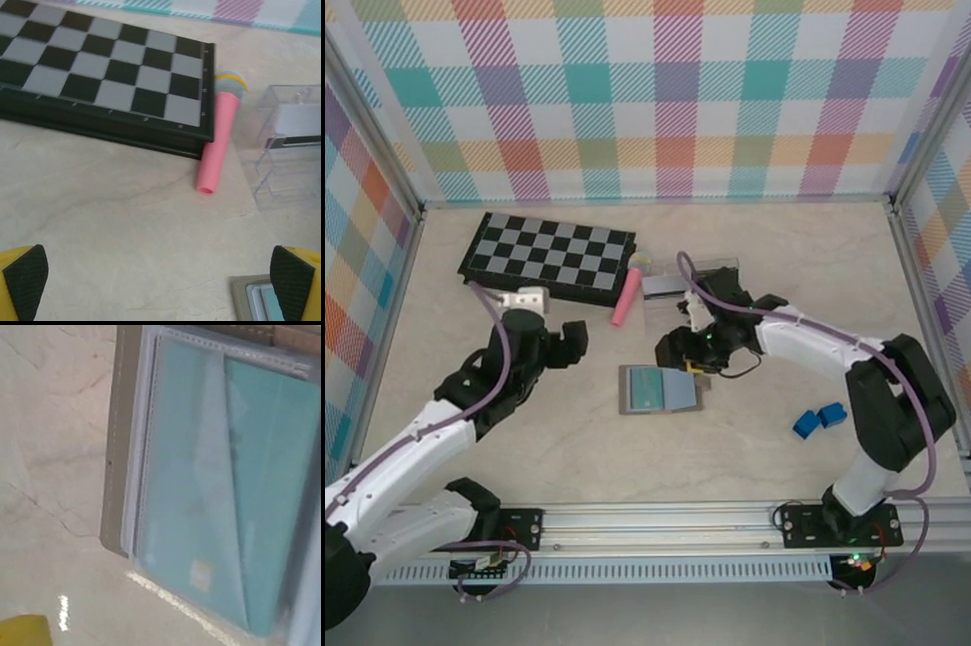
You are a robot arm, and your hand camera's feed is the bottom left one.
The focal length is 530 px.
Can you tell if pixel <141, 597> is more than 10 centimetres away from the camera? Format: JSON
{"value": true}
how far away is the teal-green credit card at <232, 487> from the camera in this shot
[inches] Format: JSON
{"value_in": 7}
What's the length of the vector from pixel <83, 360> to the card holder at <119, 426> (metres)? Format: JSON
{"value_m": 0.03}
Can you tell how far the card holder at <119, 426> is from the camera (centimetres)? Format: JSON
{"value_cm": 21}
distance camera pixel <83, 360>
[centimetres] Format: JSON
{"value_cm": 21}
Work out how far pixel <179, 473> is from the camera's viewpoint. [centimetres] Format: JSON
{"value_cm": 18}
